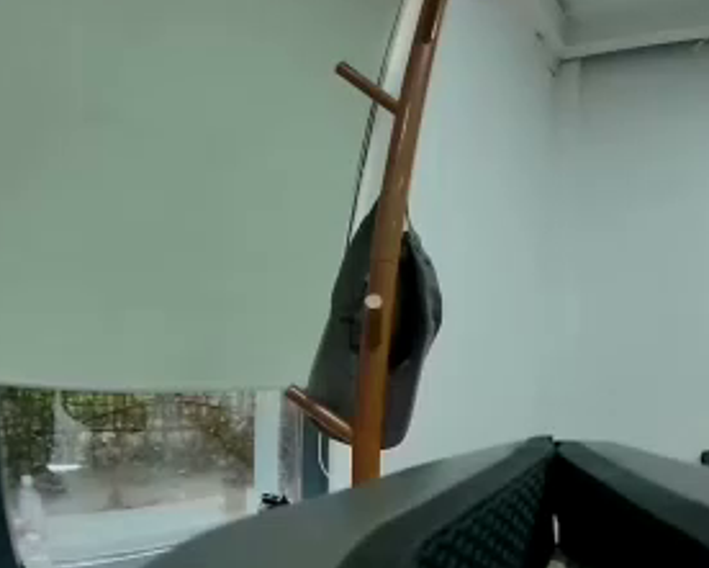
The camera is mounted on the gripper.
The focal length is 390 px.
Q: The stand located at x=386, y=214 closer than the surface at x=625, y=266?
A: Yes
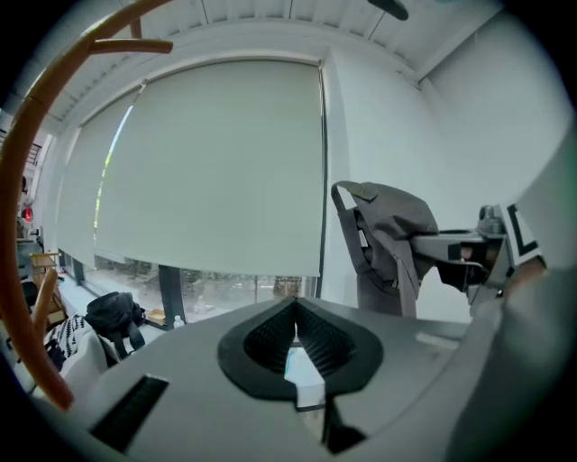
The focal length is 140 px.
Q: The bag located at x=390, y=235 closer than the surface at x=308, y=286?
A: Yes
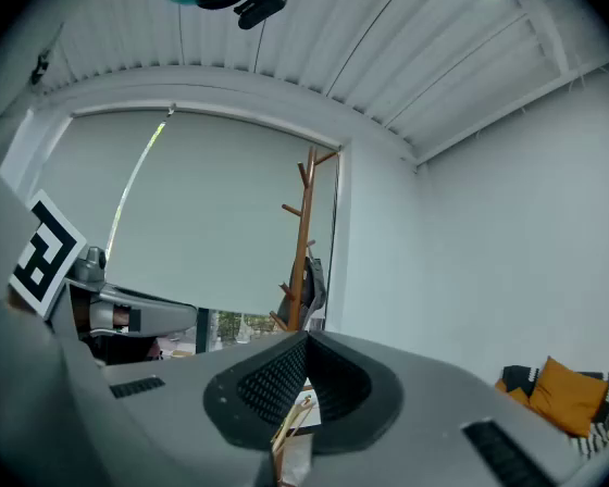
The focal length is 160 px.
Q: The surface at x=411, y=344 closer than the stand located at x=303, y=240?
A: No
